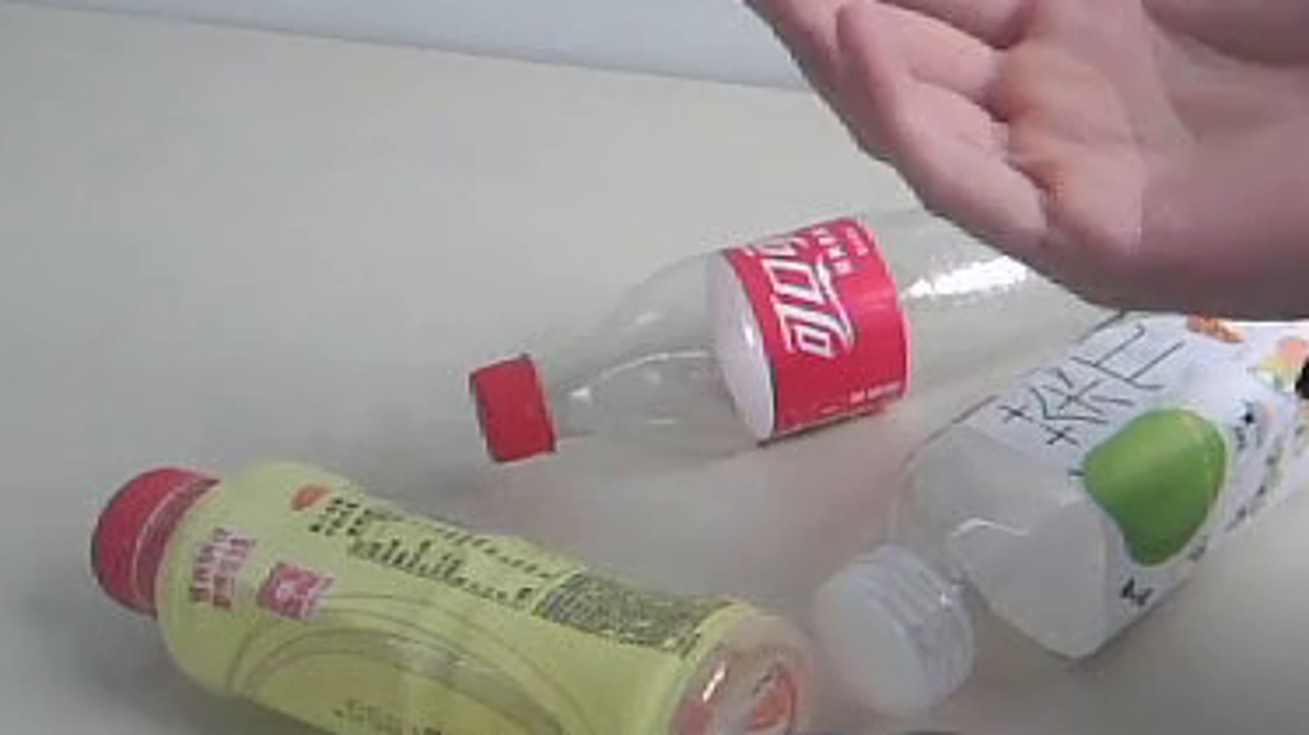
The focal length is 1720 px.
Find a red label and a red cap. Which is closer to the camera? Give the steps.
Red label: pixel (817, 285), depth ≈ 54.2 cm
Red cap: pixel (134, 530), depth ≈ 46.4 cm
Compare the depths: 46.4 < 54.2
Closer to the camera: red cap
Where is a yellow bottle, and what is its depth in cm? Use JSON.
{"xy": [460, 652], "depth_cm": 40.7}
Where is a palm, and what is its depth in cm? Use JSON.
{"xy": [1230, 127], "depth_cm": 31.8}
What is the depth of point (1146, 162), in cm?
32.2
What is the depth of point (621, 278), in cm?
66.0
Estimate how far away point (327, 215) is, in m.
0.715
